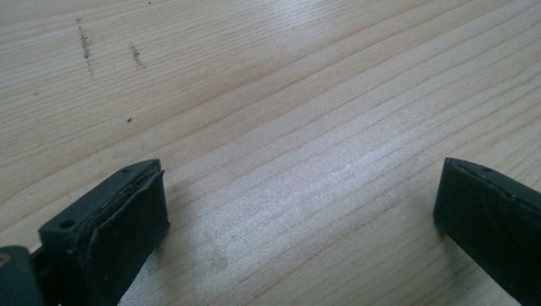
Along the camera's viewing axis, pixel (x=421, y=105) is 11.9 centimeters out.
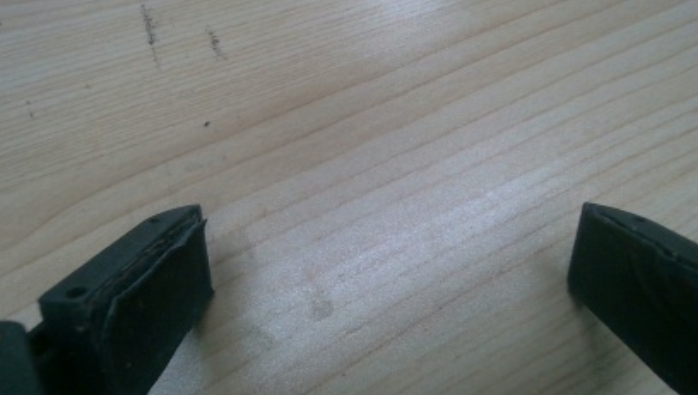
Along the camera's viewing axis, pixel (x=170, y=159) is 11.5 centimeters out.
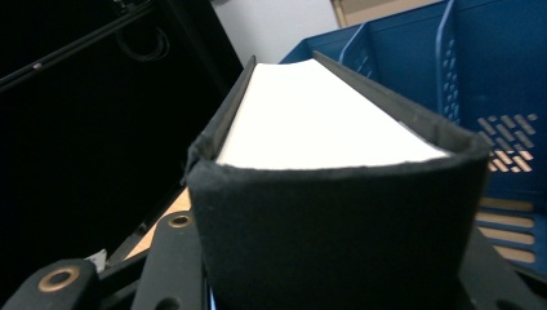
Along the camera's viewing axis, pixel (x=532, y=54) is 25.1 centimeters out.
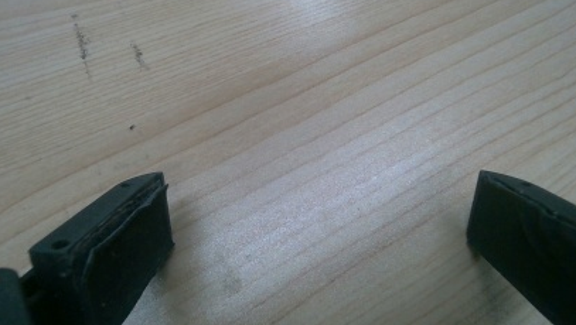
Along the camera's viewing axis, pixel (x=534, y=187) is 7.3 centimeters out.
